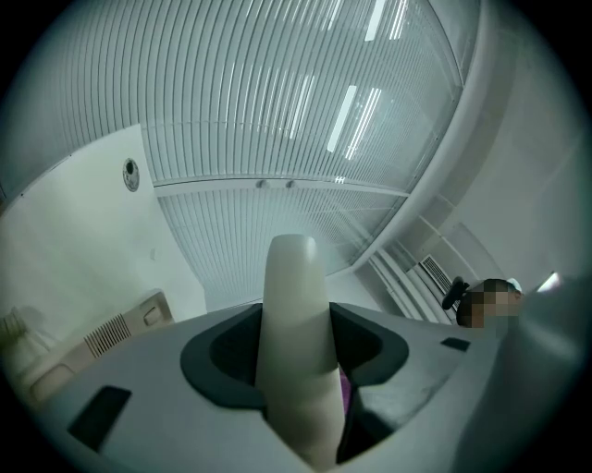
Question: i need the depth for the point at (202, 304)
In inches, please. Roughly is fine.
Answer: The point at (202, 304) sits about 24 in away.

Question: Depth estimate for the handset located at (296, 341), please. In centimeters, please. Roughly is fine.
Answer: The depth is 8 cm.

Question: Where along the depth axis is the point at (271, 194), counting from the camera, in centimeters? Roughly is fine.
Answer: Around 51 cm.

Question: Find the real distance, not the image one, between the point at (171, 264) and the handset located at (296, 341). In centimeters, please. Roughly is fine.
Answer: ~49 cm

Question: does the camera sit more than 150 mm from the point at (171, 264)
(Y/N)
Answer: Y.

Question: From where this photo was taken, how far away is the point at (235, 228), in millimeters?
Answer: The camera is 550 mm from the point at (235, 228).

